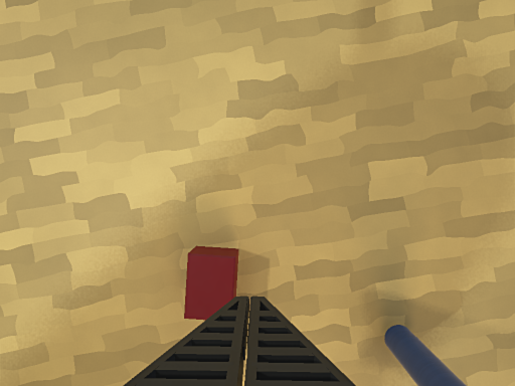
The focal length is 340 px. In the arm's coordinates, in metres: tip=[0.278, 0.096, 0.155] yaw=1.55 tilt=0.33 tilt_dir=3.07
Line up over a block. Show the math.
Block: pixel (209, 280)
Where the gripper would land: (255, 255)
Error right in the picture ~ -0.027 m
Error up in the picture ~ -0.011 m
Picture right, in the arm's axes = (cos(yaw), sin(yaw)) = (cos(1.55), sin(1.55)) = (0.021, 1.000)
Picture up, in the arm's axes = (-sin(yaw), cos(yaw)) = (-1.000, 0.021)
Move = error right * picture right + error up * picture up = -0.027 * (0.021, 1.000) + (-0.011) * (-1.000, 0.021) = (0.010, -0.027) m
Target = tip + move = (0.278, 0.096) + (0.010, -0.027) = (0.288, 0.069) m
Distance to move = sqrt(0.010**2 + (-0.027)**2) = 0.029 m
Lined up already (within 0.02 m)? 0.029 >= 0.02, so no
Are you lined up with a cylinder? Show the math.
Cylinder: pixel (418, 359)
Where the gripper would land: (255, 255)
Error right in the picture ~ 0.091 m
Error up in the picture ~ -0.049 m
Picture right, in the arm's axes = (cos(yaw), sin(yaw)) = (cos(1.55), sin(1.55)) = (0.021, 1.000)
Picture up, in the arm's axes = (-sin(yaw), cos(yaw)) = (-1.000, 0.021)
Move = error right * picture right + error up * picture up = 0.091 * (0.021, 1.000) + (-0.049) * (-1.000, 0.021) = (0.051, 0.090) m
Target = tip + move = (0.278, 0.096) + (0.051, 0.090) = (0.329, 0.186) m
Distance to move = sqrt(0.051**2 + 0.090**2) = 0.103 m
Lined up (within 0.02 m)? 0.103 >= 0.02, so no
